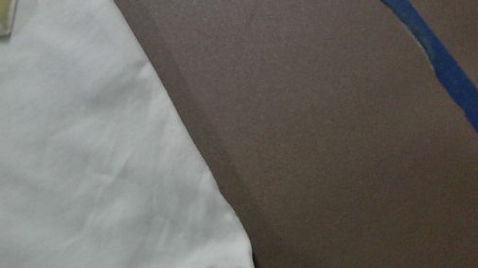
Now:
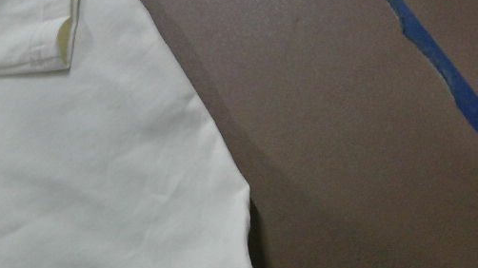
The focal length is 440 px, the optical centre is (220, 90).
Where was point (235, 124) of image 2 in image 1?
[192, 96]
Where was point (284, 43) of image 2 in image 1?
[249, 8]
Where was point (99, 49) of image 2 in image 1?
[44, 14]
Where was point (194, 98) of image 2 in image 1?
[146, 66]
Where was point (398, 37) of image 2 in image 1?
[374, 2]
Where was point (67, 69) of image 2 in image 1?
[7, 35]
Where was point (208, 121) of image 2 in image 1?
[160, 92]
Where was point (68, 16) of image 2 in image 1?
out of view
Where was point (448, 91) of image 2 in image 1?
[428, 61]
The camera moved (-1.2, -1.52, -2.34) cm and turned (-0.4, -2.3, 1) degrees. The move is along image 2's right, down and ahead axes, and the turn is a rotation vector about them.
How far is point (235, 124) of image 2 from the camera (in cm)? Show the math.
Match in image 1: (192, 96)
Lens distortion: small
With the camera's turn undone = (192, 96) rotated by (0.4, 2.3, -1) degrees = (210, 93)
Parallax in y = 93 - 124 = -31 px
Pixels from centre = 93 - 90 = 3 px
Depth = (focal length * move down - pixels from centre * move ahead) / parallax = (440 * (-1.52) - 3 * (-2.34)) / (-31) = (-668.8 - (-7.02)) / (-31) = -661.78 / (-31) = 21.3 cm
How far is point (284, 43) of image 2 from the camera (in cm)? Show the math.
Match in image 1: (249, 8)
Lens distortion: small
With the camera's turn undone = (249, 8) rotated by (0.4, 2.3, -1) degrees = (265, 4)
Parallax in y = 4 - 43 = -39 px
Pixels from centre = 4 - 90 = -86 px
Depth = (focal length * move down - pixels from centre * move ahead) / parallax = (440 * (-1.52) - (-86) * (-2.34)) / (-39) = (-668.8 - 201.24) / (-39) = -870.04 / (-39) = 22.3 cm
